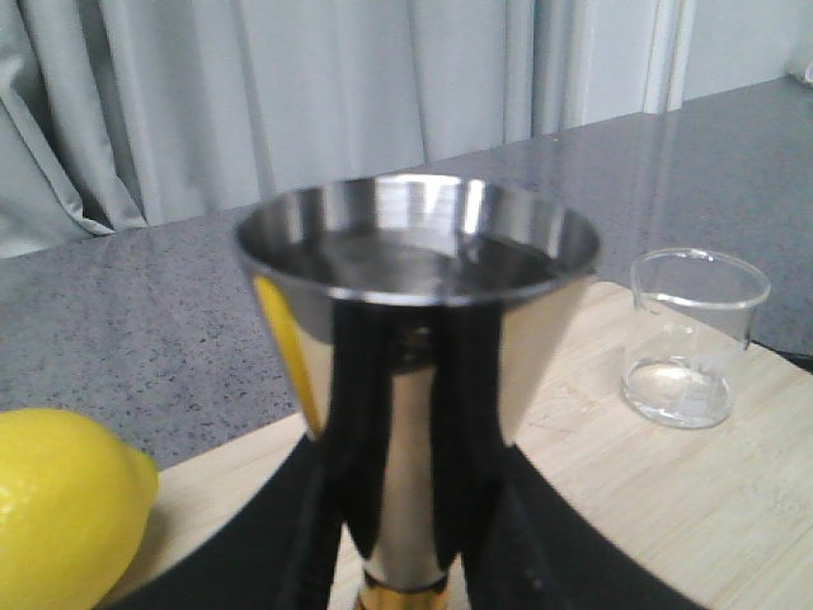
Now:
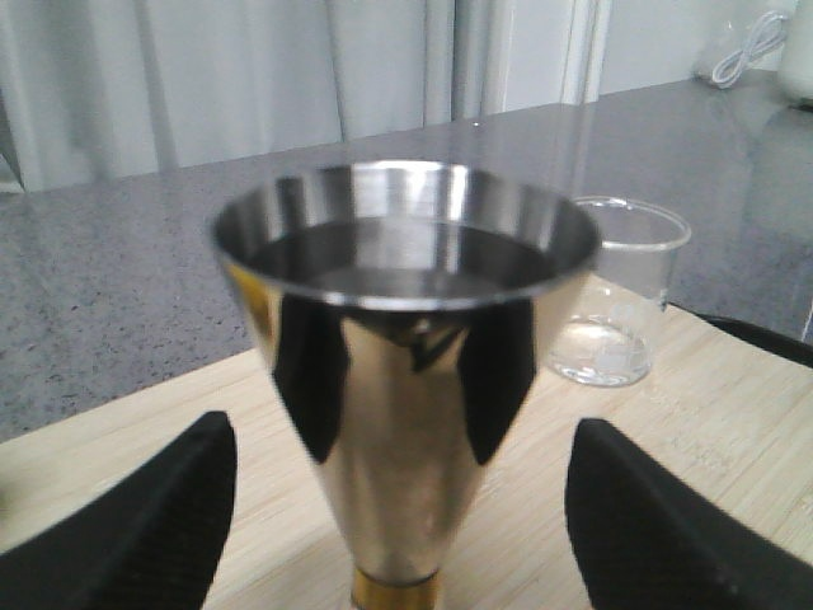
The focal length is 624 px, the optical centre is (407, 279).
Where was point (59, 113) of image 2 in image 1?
[176, 155]
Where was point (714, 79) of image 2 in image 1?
[807, 79]
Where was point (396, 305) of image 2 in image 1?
moved
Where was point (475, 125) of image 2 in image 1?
[555, 140]
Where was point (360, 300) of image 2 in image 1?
moved
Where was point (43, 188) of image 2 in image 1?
[164, 222]
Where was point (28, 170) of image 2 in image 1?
[151, 207]
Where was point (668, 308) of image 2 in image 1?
[751, 346]
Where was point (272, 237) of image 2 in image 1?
moved
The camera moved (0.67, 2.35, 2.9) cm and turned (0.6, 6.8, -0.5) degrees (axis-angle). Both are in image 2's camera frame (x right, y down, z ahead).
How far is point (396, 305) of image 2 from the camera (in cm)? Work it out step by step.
In image 1: it moved, so can't triangulate
Estimated depth: about 6.0 cm
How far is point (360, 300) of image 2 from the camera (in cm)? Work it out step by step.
In image 1: it moved, so can't triangulate
Estimated depth: about 6.0 cm
